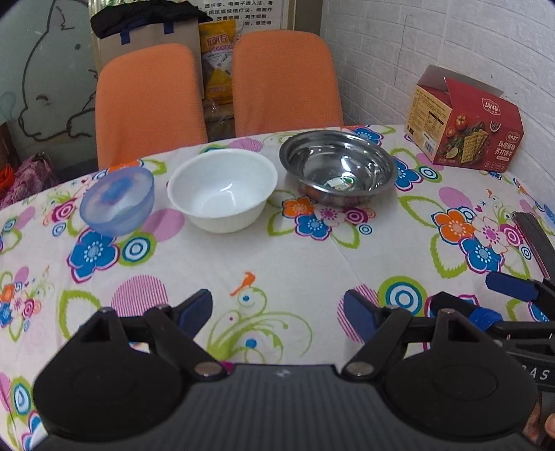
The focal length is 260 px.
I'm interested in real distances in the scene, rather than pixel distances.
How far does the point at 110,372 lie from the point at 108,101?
0.852 metres

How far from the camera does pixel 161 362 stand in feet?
0.188

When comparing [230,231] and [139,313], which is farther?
[230,231]

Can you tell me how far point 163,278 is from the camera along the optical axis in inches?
9.01

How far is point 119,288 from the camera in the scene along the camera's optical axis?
215 mm

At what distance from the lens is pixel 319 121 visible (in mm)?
837

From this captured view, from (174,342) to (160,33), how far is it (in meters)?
1.101

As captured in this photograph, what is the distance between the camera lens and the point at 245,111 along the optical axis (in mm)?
748

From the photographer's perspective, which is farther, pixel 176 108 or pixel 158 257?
pixel 176 108

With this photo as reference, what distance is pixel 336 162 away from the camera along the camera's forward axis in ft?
1.088

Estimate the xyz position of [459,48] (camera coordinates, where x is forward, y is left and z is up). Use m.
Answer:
(0.416, -0.437, 0.461)

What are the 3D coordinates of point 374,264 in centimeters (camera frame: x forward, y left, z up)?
(25.0, -8.9, -3.5)

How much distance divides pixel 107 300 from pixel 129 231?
8.4 cm

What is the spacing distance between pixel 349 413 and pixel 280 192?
0.946 ft

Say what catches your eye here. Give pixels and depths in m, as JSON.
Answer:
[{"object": "white bowl", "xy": [222, 189], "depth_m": 0.308}, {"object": "cracker box", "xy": [467, 121], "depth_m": 0.324}, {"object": "blue plastic bowl", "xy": [117, 200], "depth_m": 0.281}, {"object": "table", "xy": [284, 257], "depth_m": 0.253}, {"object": "steel bowl", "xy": [338, 167], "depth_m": 0.332}]

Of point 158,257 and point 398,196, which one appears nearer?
point 158,257

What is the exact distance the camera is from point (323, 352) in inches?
7.49

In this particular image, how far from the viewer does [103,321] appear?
0.074 metres
